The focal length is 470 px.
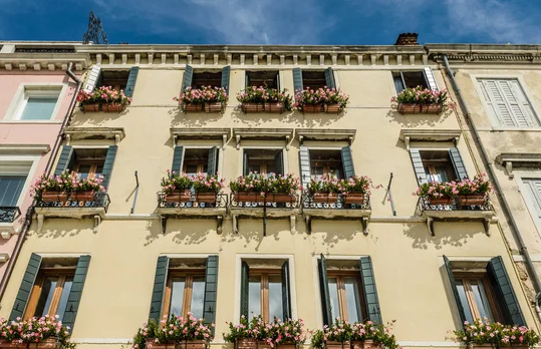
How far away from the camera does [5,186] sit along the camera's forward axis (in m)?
13.3

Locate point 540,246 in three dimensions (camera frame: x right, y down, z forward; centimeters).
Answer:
(677, 180, 1196)

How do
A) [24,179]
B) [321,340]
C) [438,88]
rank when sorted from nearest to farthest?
1. [321,340]
2. [24,179]
3. [438,88]

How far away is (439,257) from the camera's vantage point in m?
11.6

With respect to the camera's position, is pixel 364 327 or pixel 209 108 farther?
pixel 209 108

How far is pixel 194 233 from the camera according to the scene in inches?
469

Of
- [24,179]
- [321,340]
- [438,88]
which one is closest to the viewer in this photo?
[321,340]

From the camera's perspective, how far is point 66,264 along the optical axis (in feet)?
37.9

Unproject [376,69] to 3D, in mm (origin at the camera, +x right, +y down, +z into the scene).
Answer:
(3837, -3787, 17013)

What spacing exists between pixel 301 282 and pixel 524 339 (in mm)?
4716

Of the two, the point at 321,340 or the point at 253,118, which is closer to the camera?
the point at 321,340

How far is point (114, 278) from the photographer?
36.2ft

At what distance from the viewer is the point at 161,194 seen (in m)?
12.4

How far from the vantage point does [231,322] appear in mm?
10261

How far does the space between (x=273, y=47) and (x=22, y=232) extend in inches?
411

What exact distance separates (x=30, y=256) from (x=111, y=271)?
2115mm

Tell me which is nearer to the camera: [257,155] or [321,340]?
[321,340]

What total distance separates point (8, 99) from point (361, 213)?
481 inches

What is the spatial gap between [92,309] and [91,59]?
1024 cm

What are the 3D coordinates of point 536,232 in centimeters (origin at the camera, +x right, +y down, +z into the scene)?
(684, 148, 1225)

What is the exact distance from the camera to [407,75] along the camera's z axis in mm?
16979

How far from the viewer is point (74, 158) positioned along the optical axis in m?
14.0

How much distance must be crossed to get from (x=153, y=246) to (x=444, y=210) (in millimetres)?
7420
